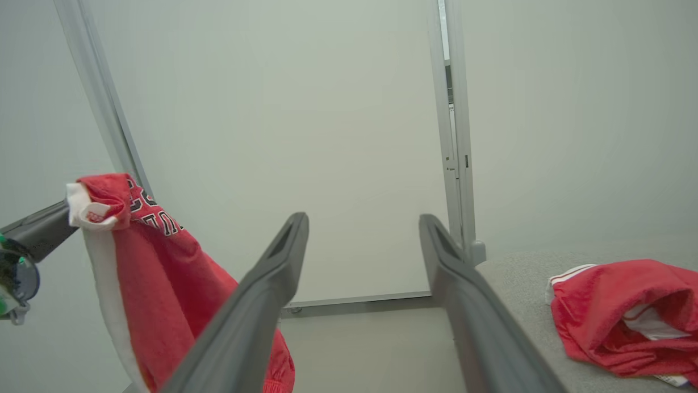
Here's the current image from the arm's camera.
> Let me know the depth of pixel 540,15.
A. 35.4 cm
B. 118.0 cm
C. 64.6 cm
C
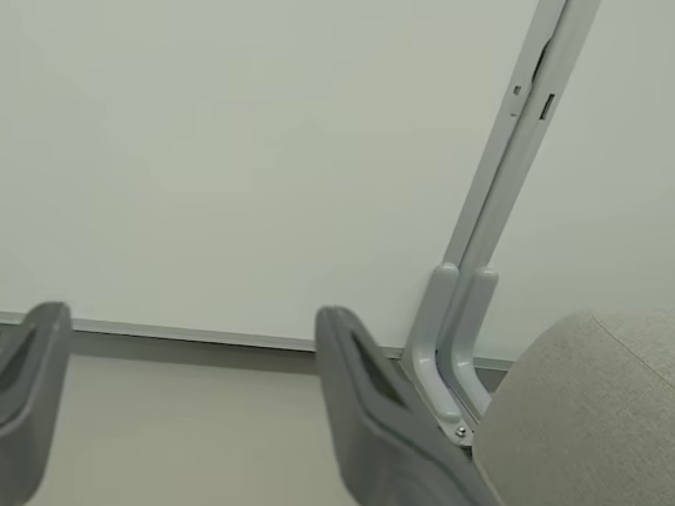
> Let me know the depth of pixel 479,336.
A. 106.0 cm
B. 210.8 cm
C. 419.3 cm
A
